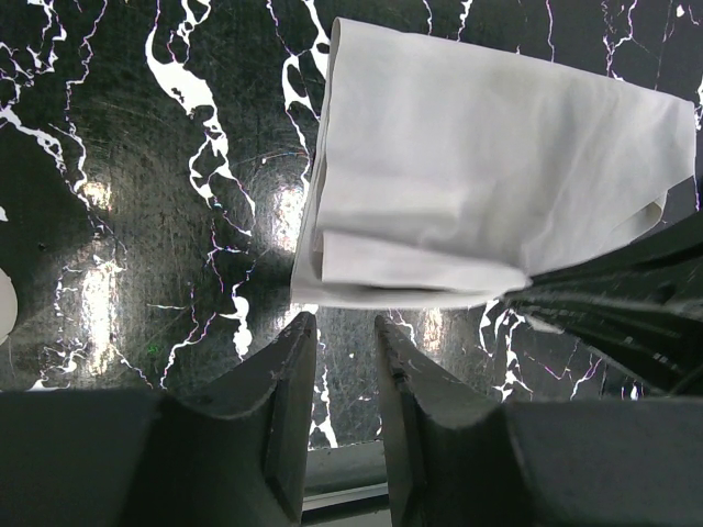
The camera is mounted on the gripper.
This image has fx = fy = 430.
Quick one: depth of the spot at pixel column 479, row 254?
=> about 23.8 centimetres
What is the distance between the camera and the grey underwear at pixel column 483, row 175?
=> about 23.0 centimetres
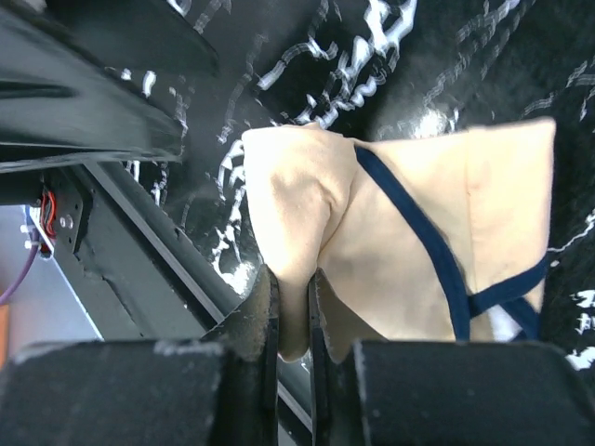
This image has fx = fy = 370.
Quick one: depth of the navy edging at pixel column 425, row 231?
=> about 14.0 centimetres
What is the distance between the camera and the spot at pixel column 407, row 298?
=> about 14.4 centimetres
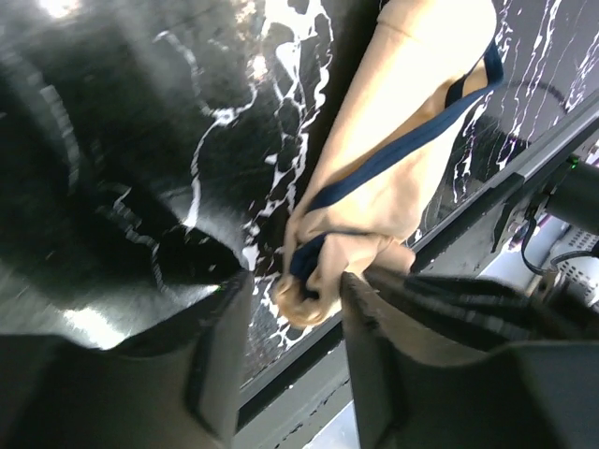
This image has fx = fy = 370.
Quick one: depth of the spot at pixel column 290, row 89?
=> about 11.7 centimetres
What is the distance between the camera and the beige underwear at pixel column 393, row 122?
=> about 13.9 centimetres
